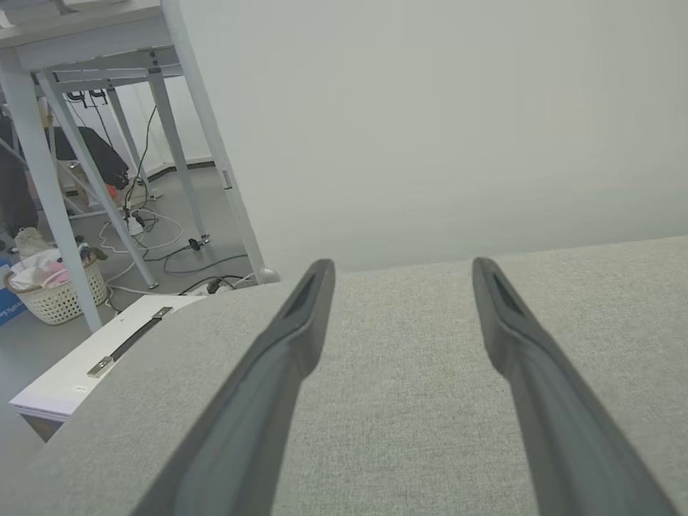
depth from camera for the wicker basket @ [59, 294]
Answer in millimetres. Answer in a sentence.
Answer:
The wicker basket @ [59, 294] is at a depth of 1183mm.
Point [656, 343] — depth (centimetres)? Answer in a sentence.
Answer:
The distance between the lens and point [656, 343] is 24.4cm.
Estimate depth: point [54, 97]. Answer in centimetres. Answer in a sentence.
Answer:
From the lens, point [54, 97] is about 106.4cm away.
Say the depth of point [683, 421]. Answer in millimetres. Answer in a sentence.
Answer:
The distance from the camera to point [683, 421] is 192mm.
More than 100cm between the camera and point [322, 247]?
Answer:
nope
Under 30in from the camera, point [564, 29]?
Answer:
yep
